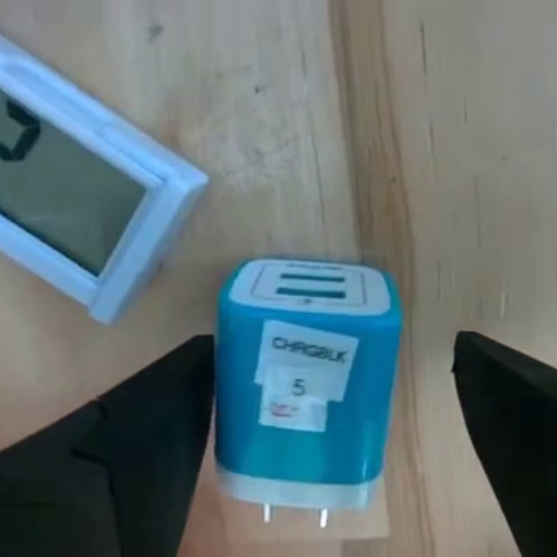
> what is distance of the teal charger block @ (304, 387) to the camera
approximately 87 millimeters
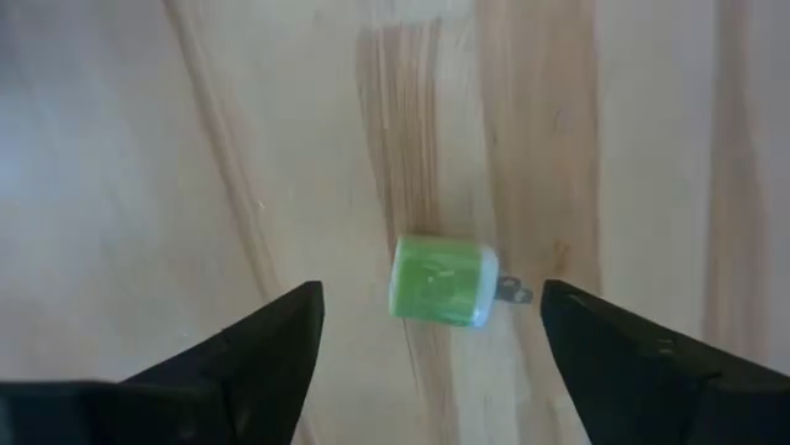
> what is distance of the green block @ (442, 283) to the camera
approximately 147 millimeters
